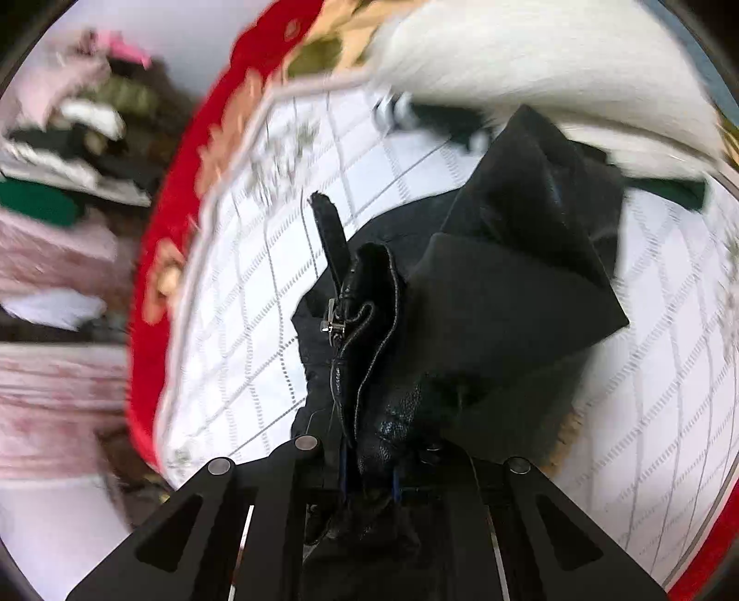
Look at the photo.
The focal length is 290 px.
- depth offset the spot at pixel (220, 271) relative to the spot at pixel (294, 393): 0.064 m
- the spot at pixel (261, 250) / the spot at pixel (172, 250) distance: 0.245 m
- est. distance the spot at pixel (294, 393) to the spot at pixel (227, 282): 0.178 m
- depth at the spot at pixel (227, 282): 0.350 m
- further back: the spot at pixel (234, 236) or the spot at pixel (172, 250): the spot at pixel (172, 250)
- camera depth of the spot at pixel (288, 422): 0.297 m
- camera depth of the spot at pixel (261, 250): 0.327 m
